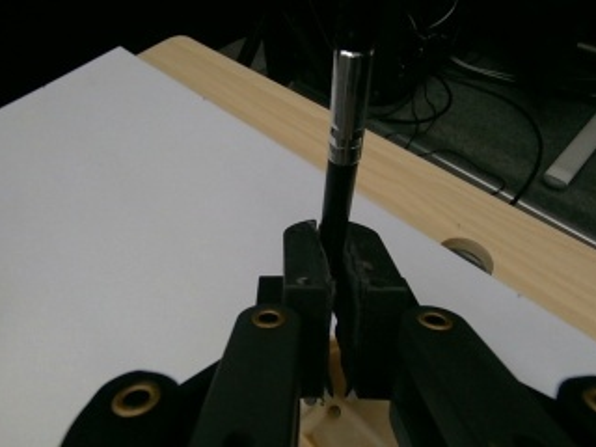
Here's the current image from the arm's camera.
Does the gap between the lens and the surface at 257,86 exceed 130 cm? no
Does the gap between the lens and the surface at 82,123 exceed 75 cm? no
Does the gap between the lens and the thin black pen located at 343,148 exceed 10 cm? no
